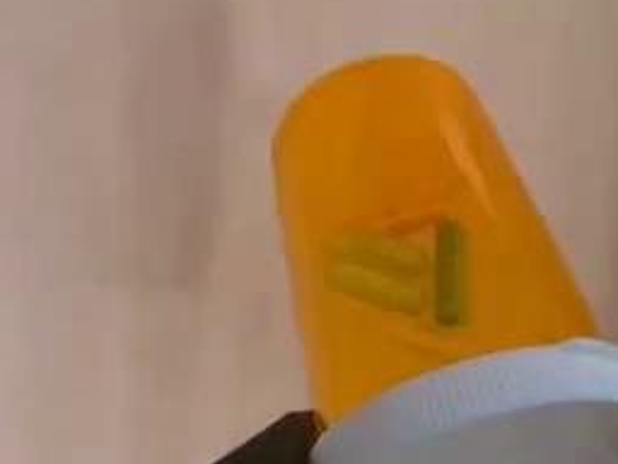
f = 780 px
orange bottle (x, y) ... (421, 264)
